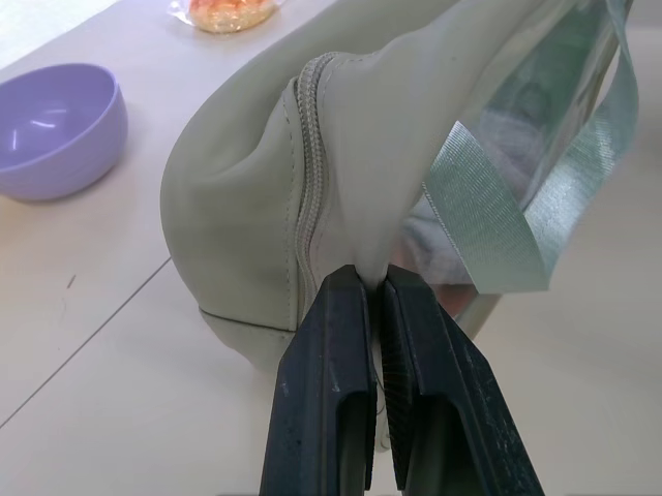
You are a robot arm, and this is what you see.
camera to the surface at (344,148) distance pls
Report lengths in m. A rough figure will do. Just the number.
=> 0.10
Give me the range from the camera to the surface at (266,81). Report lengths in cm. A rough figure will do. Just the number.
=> 12
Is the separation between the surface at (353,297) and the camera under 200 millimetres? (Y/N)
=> Y
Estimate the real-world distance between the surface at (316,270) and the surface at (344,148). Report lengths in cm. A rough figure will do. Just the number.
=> 4
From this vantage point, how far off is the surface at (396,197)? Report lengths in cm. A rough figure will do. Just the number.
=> 9
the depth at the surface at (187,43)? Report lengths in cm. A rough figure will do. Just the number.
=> 47
